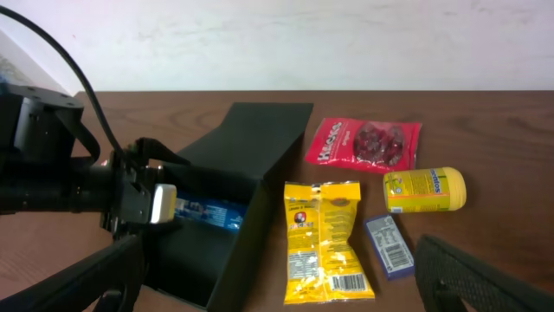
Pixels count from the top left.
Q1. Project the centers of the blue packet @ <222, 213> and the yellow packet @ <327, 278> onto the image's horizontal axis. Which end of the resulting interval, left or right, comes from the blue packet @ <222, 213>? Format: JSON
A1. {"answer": "left"}

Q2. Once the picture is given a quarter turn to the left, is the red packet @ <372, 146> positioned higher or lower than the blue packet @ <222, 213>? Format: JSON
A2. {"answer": "higher"}

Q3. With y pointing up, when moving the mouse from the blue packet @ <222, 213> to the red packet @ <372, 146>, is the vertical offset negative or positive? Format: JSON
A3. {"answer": "positive"}

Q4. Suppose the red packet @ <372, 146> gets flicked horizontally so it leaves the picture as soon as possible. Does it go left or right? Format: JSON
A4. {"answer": "right"}

